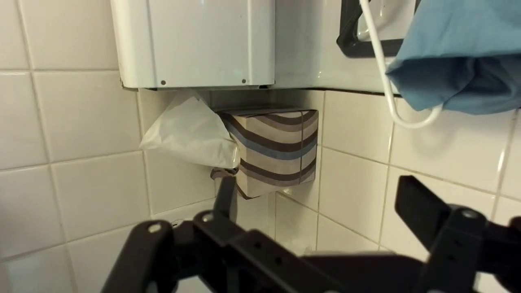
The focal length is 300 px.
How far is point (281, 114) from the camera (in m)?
0.39
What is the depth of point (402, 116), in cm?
34.0
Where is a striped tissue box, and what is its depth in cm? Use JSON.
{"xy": [277, 150], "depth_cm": 40.2}
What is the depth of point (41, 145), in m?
0.35
